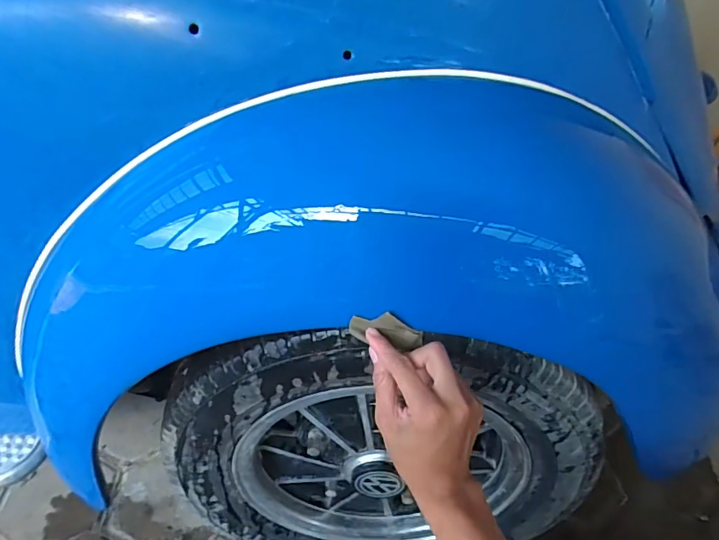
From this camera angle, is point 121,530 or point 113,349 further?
point 121,530

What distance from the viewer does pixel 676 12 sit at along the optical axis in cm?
59.7

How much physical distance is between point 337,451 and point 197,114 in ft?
1.56

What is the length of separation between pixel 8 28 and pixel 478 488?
529 millimetres

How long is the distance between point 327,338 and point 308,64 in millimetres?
263

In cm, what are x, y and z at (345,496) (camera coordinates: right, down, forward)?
(-2.3, 37.1, 77.4)

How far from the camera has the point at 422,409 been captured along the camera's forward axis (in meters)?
0.36

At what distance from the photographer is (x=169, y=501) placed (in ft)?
2.91

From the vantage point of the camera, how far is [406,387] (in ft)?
1.23

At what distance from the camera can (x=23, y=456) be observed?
27.36 inches

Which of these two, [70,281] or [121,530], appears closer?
[70,281]

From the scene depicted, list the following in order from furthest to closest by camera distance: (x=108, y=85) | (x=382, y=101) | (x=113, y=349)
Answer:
(x=113, y=349)
(x=382, y=101)
(x=108, y=85)

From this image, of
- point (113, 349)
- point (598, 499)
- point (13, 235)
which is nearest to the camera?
point (13, 235)

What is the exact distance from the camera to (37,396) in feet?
1.86

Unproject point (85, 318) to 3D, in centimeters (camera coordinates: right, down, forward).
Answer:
(-32.7, 5.7, 56.2)

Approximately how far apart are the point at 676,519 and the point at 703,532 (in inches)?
1.75

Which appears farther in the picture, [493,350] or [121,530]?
[121,530]

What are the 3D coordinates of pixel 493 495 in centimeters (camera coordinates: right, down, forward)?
(19.9, 33.6, 70.2)

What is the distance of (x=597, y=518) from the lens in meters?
0.89

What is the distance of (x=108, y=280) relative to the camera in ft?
1.82

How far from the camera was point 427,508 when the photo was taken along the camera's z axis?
375 millimetres

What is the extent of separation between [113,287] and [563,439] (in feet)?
1.88

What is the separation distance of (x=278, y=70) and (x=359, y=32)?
0.254 ft
